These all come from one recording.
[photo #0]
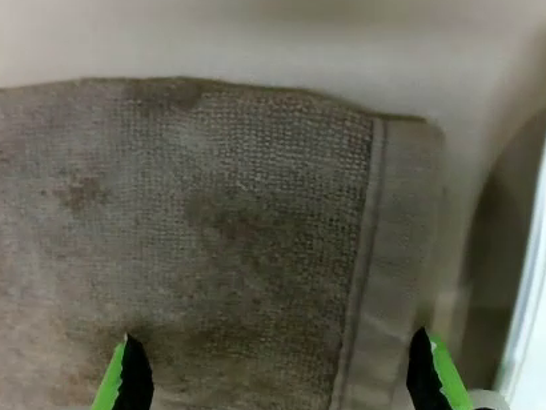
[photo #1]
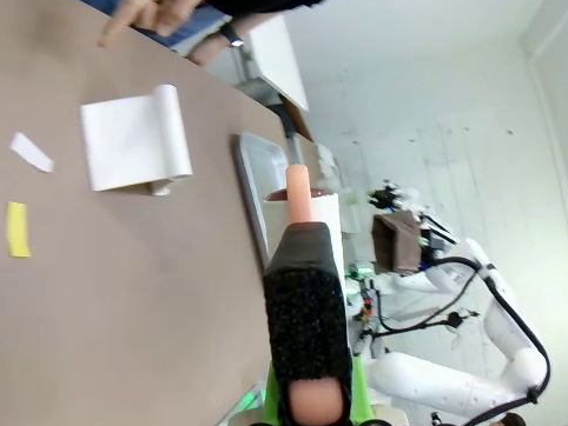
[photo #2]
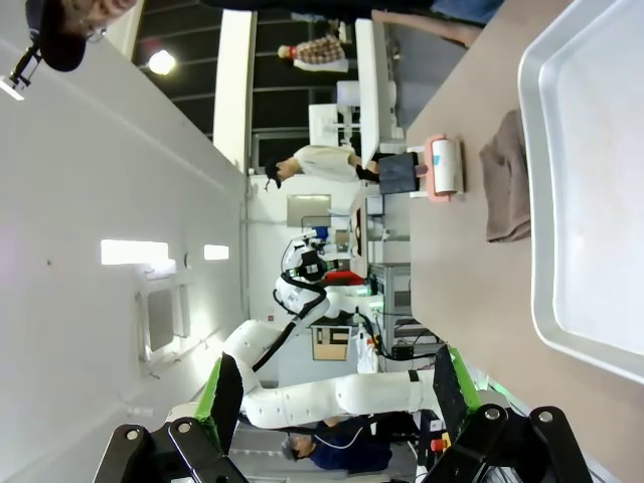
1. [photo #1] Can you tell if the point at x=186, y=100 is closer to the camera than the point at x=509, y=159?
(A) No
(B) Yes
B
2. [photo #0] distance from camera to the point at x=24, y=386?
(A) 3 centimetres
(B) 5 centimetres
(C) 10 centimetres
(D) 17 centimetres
D
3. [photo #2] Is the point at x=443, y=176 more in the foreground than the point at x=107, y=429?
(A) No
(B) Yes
B
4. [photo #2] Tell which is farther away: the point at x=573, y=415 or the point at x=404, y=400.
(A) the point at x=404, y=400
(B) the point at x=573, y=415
A
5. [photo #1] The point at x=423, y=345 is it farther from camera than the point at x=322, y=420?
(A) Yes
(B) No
A
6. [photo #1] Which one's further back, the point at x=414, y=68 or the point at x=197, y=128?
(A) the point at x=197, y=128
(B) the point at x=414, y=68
B
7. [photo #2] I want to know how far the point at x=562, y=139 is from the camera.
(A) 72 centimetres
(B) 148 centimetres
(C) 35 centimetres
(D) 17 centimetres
C
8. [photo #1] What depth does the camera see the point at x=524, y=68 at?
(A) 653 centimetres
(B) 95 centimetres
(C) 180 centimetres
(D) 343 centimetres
D
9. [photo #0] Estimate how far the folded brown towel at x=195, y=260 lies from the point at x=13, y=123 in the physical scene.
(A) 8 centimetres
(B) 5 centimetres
A
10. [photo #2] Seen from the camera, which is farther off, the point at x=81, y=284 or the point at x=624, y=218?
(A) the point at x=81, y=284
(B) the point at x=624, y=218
A
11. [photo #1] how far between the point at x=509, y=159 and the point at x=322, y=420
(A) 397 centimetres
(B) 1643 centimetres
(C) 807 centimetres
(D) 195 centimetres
A
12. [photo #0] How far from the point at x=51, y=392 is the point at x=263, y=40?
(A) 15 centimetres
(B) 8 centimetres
A
